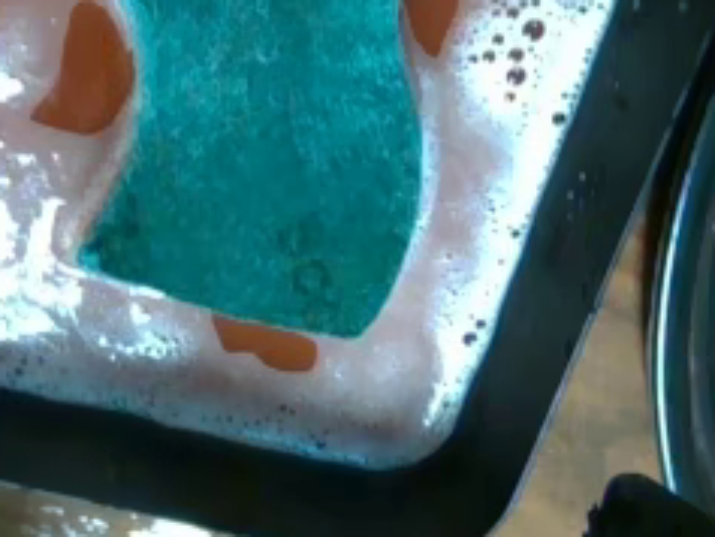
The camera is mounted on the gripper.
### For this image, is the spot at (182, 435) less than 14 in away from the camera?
Yep.

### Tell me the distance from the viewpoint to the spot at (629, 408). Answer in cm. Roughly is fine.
28

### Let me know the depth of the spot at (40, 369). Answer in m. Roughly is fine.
0.23

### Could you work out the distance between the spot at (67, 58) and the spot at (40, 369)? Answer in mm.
77

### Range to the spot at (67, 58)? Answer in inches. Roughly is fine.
8

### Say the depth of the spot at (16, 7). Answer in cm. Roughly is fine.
20

